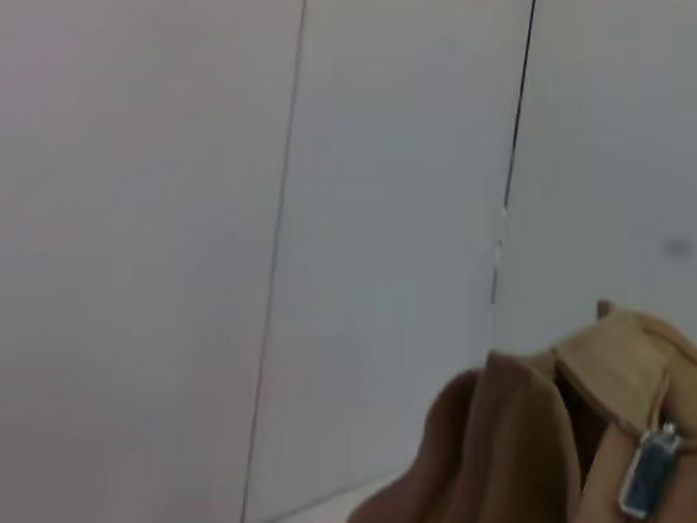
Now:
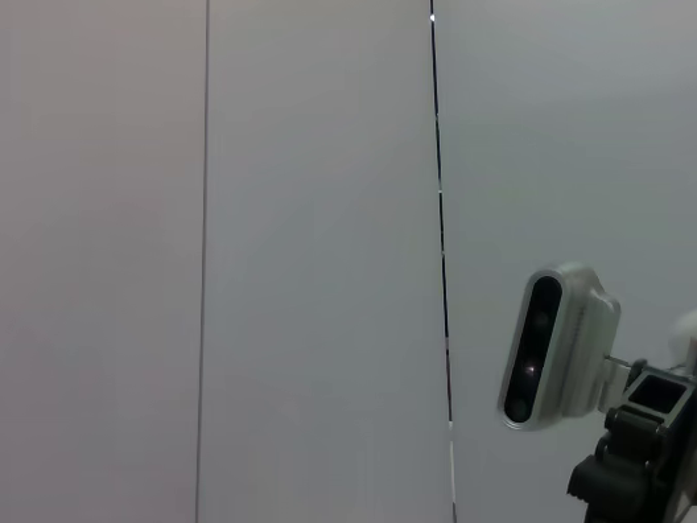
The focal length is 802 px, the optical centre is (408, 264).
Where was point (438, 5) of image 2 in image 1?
out of view
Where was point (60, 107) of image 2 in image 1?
out of view
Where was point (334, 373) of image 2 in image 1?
[411, 125]
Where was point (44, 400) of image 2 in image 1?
[155, 94]
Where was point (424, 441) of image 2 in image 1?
[481, 208]
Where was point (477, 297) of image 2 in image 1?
[557, 75]
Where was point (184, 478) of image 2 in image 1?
[269, 195]
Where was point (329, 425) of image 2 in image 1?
[399, 174]
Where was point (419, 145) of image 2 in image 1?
out of view
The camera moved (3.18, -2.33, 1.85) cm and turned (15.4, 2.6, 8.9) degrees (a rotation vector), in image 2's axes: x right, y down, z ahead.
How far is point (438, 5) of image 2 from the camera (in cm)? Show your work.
In image 1: out of view, so can't triangulate
Estimated depth ≈ 103.2 cm
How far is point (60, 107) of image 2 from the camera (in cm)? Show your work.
In image 1: out of view, so can't triangulate
Estimated depth ≈ 50.4 cm
